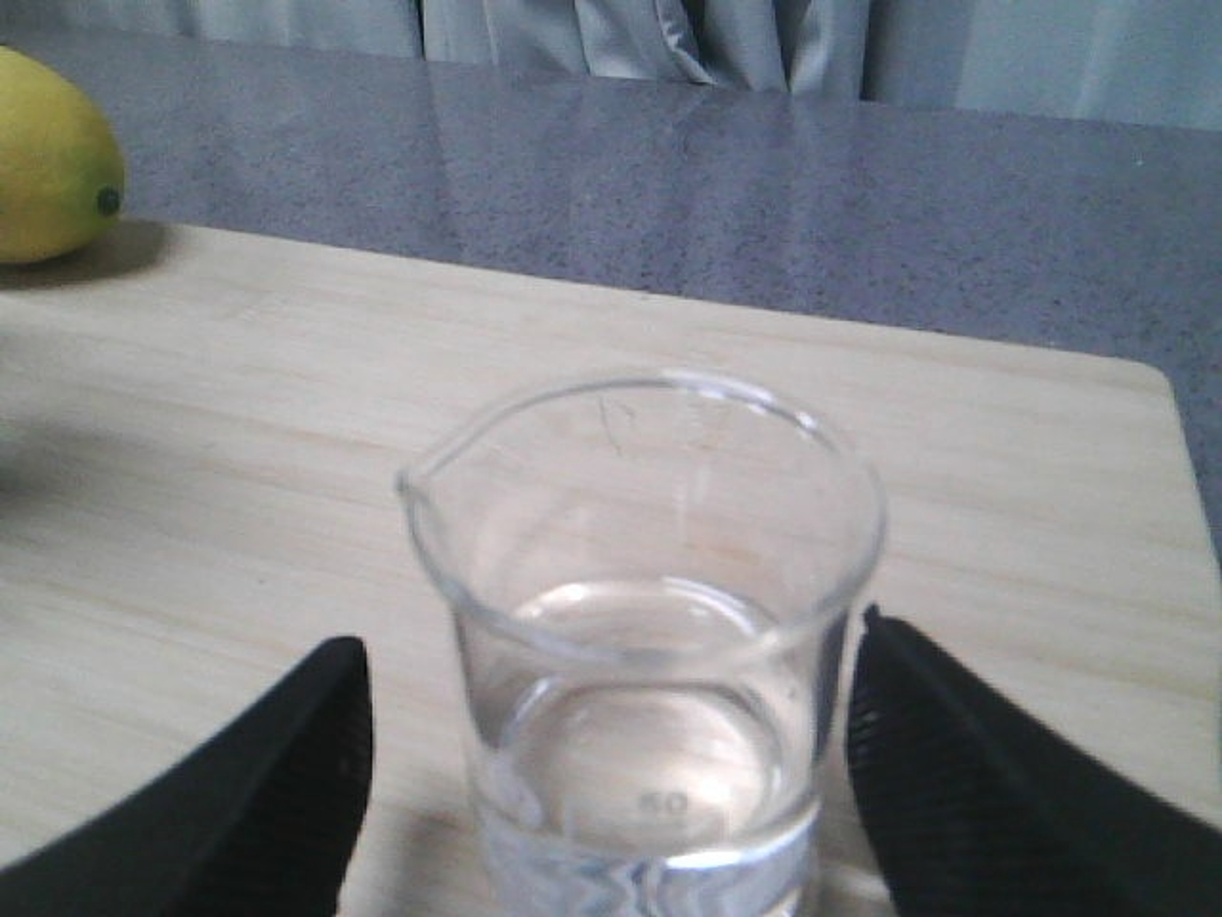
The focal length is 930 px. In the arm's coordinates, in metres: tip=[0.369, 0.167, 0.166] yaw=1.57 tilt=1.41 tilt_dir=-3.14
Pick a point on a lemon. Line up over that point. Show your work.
Lemon: pixel (62, 161)
Where the gripper would land: (626, 823)
Offset right in the picture: about -0.157 m
Offset up in the picture: about 0.193 m
Picture right, in the arm's axes = (cos(yaw), sin(yaw)) = (cos(1.57), sin(1.57)) = (0.001, 1.000)
Picture up, in the arm's axes = (-sin(yaw), cos(yaw)) = (-1.000, 0.001)
Move = offset right * picture right + offset up * picture up = -0.157 * (0.001, 1.000) + 0.193 * (-1.000, 0.001) = (-0.193, -0.157) m
New position = tip + move = (0.369, 0.167) + (-0.193, -0.157) = (0.176, 0.010) m
Distance to move = sqrt((-0.193)^2 + (-0.157)^2) = 0.249 m
Lined up before the move (within 0.02 m)? 0.249 >= 0.02, so no
